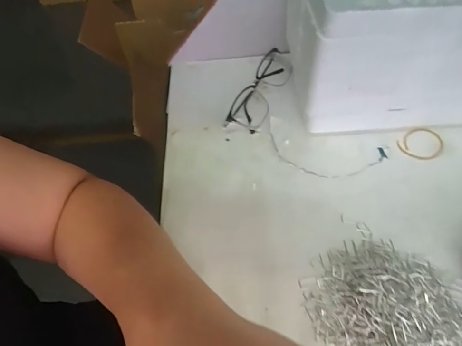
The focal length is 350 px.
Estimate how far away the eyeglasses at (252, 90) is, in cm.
43.9
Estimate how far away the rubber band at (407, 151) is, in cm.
38.7
